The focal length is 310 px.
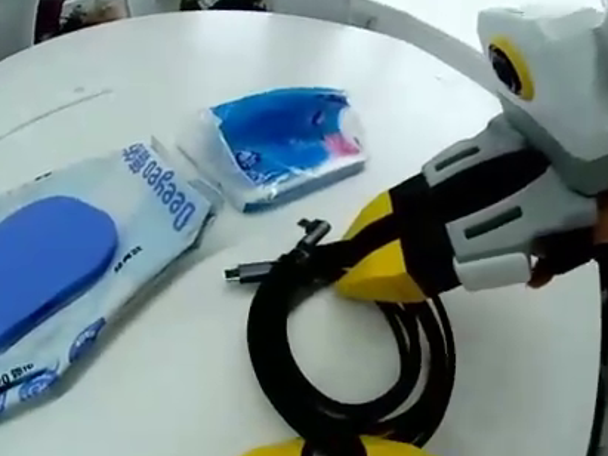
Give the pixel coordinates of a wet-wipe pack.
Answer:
[43,280]

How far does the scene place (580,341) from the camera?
0.195 metres

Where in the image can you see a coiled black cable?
(349, 359)

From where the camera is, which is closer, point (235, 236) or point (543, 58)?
point (543, 58)

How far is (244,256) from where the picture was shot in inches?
6.77

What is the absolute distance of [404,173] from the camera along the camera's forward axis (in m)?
0.276

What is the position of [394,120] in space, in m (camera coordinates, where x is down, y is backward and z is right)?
(-0.136, -0.362, 0.105)

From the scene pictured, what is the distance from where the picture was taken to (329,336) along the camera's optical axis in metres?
0.149

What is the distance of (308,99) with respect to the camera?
0.781 ft

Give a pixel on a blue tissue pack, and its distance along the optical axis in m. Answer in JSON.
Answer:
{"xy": [278, 141], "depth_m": 0.224}

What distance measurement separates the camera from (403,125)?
0.361 metres

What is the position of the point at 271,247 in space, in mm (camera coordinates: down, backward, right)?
(11, -180, -19)

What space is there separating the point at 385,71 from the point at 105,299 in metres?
0.574

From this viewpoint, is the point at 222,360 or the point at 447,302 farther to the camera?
the point at 447,302

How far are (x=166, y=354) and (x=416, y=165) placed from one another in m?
0.272

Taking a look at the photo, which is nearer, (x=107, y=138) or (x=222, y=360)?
(x=222, y=360)

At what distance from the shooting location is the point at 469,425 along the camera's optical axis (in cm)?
12.8

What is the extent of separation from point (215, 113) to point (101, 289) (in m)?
0.122

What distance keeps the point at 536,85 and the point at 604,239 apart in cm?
7.0

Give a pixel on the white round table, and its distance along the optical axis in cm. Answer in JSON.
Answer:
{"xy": [111, 434], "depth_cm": 9.4}

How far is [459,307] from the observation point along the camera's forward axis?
0.612 feet
